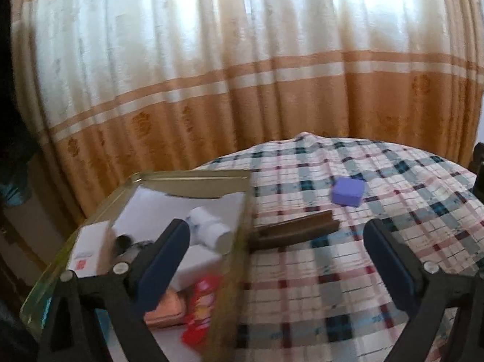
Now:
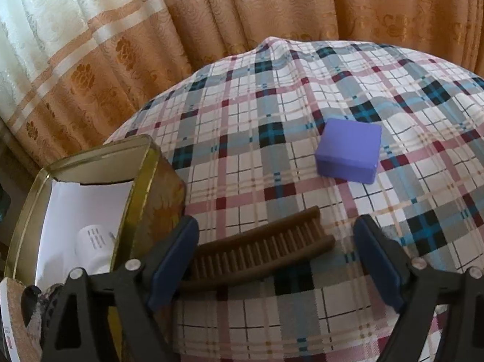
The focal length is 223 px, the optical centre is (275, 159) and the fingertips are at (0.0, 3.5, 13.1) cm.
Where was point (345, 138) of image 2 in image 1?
[346, 185]
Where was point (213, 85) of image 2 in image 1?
[268, 156]
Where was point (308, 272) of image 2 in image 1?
[327, 239]
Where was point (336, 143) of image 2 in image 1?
[341, 187]
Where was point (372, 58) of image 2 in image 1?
[366, 149]
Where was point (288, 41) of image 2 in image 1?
[316, 136]
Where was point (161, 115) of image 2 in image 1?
[232, 167]
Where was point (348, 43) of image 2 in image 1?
[353, 140]
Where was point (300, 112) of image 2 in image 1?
[322, 177]
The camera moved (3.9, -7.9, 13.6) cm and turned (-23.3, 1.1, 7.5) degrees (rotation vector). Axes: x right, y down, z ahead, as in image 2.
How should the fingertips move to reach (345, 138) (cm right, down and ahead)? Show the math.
In image 1: (346, 185)
Lens distortion: small
With the camera's turn undone = (346, 185) rotated by (23.3, -1.1, -7.5) degrees = (341, 83)
Parallax in y = 83 − 138 = -55 px
Pixels from centre = 83 − 159 = -76 px
Depth = (focal length × move down − pixels from centre × move ahead) / parallax = (223 × (-7.9) − (-76) × 13.6) / (-55) = (-1761.7 − (-1033.6)) / (-55) = -728.1 / (-55) = 13.2 cm
Right of the camera = (x − centre x) × depth / focal length = (345 − 275) × 13.2 / 223 = 4.1 cm
Down from the camera = (y − centre y) × depth / focal length = (138 − 159) × 13.2 / 223 = -1.2 cm
Offset = (right, down, depth) − fingertips = (4.1, -1.2, 13.2) − (0.0, 3.5, 13.1) = (4.1, -4.7, 0.1) cm
If I closed now, would that point be between the fingertips? no
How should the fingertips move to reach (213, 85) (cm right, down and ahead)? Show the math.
In image 1: (268, 156)
Lens distortion: too large to triangulate
Depth by eye ≈ 24.0 cm
Right of the camera ≈ -7.2 cm
Down from the camera ≈ -8.6 cm
Offset = (right, down, depth) − fingertips = (-7.2, -8.6, 24.0) − (0.0, 3.5, 13.1) = (-7.2, -12.1, 10.9) cm
If I closed now, would that point be between the fingertips? no
